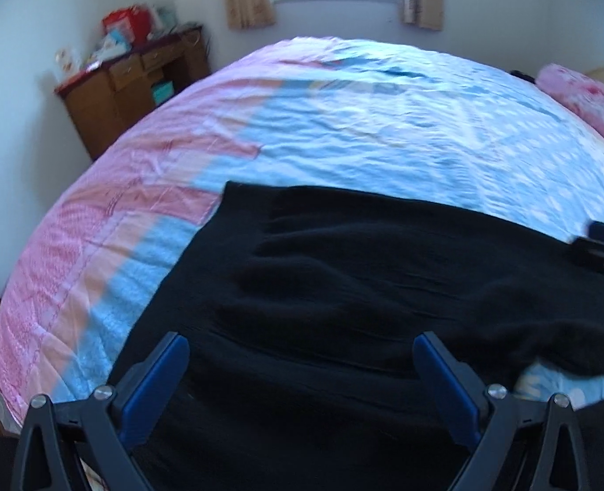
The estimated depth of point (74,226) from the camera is 9.4 inches.
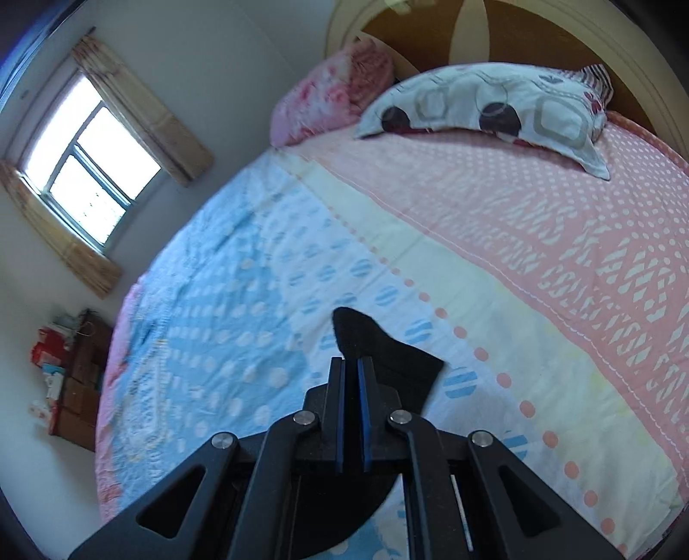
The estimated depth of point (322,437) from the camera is 2.7 inches.
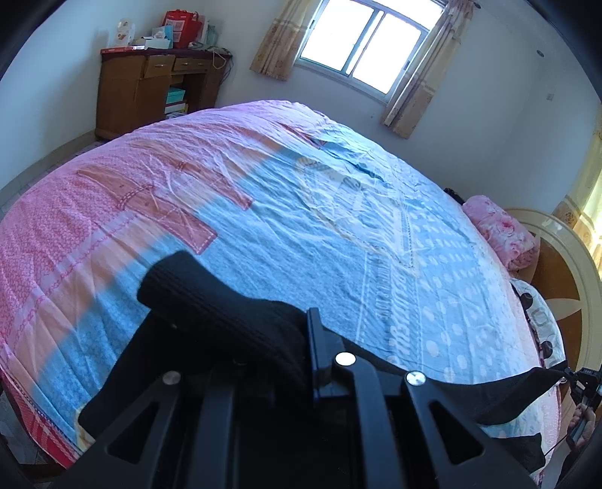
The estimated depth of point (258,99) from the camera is 72.9 inches.
